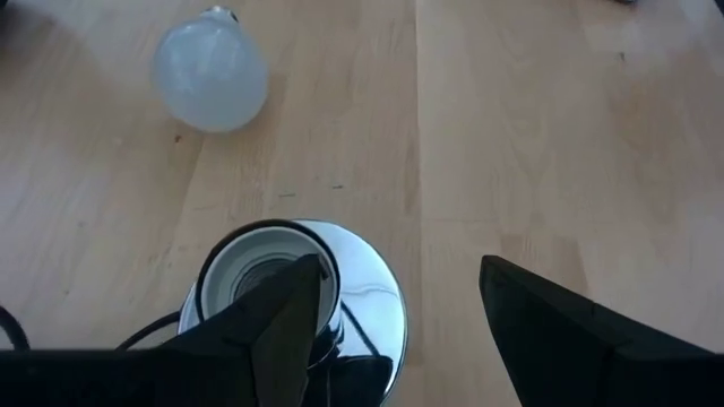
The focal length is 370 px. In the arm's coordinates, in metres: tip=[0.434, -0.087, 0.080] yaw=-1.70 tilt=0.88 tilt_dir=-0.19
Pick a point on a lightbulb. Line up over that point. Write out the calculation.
Lightbulb: at (209, 78)
Where the gripper would land: (376, 326)
Offset right in the picture ≈ -0.090 m
Offset up in the picture ≈ 0.117 m
Picture right, in the arm's axes = (cos(yaw), sin(yaw)) = (cos(-1.70), sin(-1.70)) = (-0.129, -0.992)
Picture up, in the arm's axes = (-sin(yaw), cos(yaw)) = (0.992, -0.129)
Move = offset right · picture right + offset up · picture up = -0.090 · (-0.129, -0.992) + 0.117 · (0.992, -0.129) = (0.128, 0.074) m
Target = tip + move = (0.434, -0.087) + (0.128, 0.074) = (0.562, -0.013) m
Distance to move = √(0.128² + 0.074²) = 0.148 m
Lined up before the move (within 0.02 m)? 0.148 ≥ 0.02, so no
